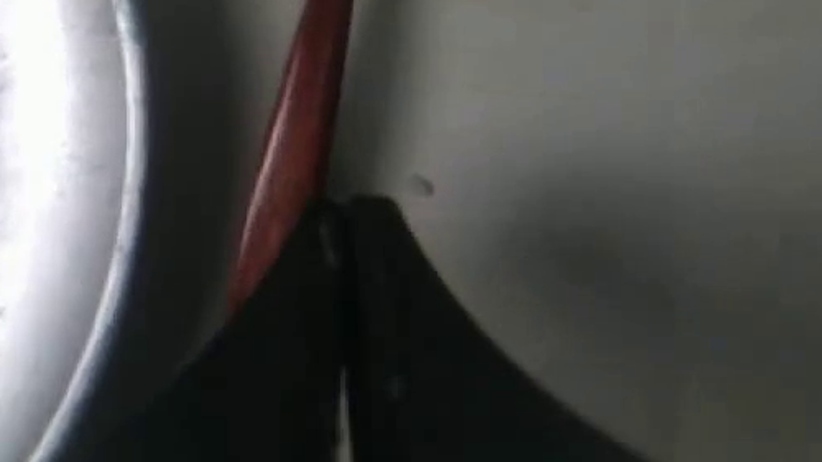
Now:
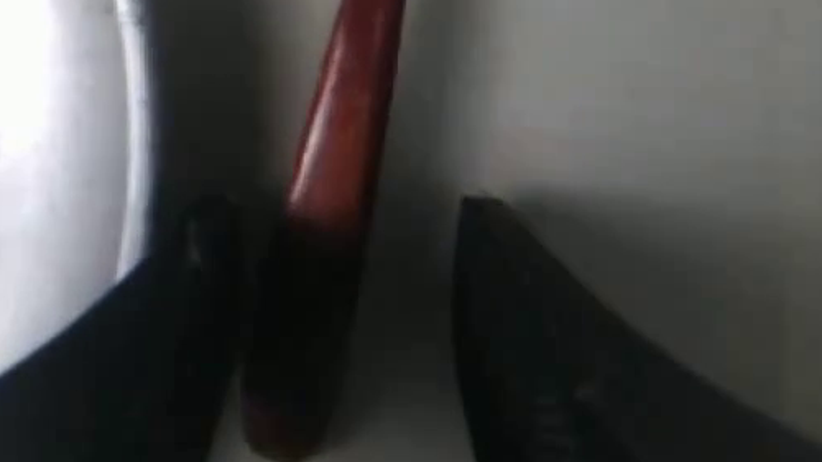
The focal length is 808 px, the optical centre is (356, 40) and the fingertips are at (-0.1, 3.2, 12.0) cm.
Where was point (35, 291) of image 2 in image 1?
[46, 263]
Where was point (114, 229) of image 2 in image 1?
[114, 207]
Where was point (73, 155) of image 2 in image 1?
[78, 149]
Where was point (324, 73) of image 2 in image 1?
[284, 85]
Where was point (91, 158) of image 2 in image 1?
[94, 151]
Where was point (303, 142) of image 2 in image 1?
[269, 133]
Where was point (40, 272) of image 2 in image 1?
[50, 246]
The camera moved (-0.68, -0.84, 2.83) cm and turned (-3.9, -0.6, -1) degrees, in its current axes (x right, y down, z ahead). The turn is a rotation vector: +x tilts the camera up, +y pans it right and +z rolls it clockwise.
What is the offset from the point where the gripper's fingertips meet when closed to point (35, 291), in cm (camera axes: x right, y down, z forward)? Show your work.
Match in image 1: (46, 263)
Lens distortion: small
Corrected for the turn = (46, 263) rotated by (3.9, 0.6, 1) degrees = (57, 199)
Disparity in y = 199 − 291 = -92 px
Pixels from centre = 199 − 40 = 159 px
Depth = (focal length × move down − pixels from centre × move ahead) ÷ disparity = (808 × (-0.84) − 159 × 2.83) ÷ (-92) = (-678.72 − 449.97) ÷ (-92) = -1128.69 ÷ (-92) = 12.3 cm
Right of the camera = (x − centre x) × depth ÷ focal length = (35 − 356) × 12.3 ÷ 808 = -4.9 cm
Down from the camera = (y − centre y) × depth ÷ focal length = (291 − 40) × 12.3 ÷ 808 = 3.8 cm
From the fingertips = (right, down, depth) − fingertips = (-4.9, 3.8, 12.3) − (-0.1, 3.2, 12.0) = (-4.8, 0.6, 0.3) cm
Between the fingers? maybe
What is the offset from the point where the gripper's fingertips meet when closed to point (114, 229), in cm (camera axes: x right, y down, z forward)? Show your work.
Match in image 1: (114, 207)
Lens distortion: small
Corrected for the turn = (114, 207) rotated by (3.9, 0.6, 1) degrees = (124, 146)
Disparity in y = 146 − 229 = -83 px
Pixels from centre = 146 − 40 = 106 px
Depth = (focal length × move down − pixels from centre × move ahead) ÷ disparity = (808 × (-0.84) − 106 × 2.83) ÷ (-83) = (-678.72 − 299.98) ÷ (-83) = -978.7 ÷ (-83) = 11.8 cm
Right of the camera = (x − centre x) × depth ÷ focal length = (114 − 356) × 11.8 ÷ 808 = -3.5 cm
Down from the camera = (y − centre y) × depth ÷ focal length = (229 − 40) × 11.8 ÷ 808 = 2.8 cm
From the fingertips = (right, down, depth) − fingertips = (-3.5, 2.8, 11.8) − (-0.1, 3.2, 12.0) = (-3.4, -0.4, -0.2) cm
Between the fingers? maybe
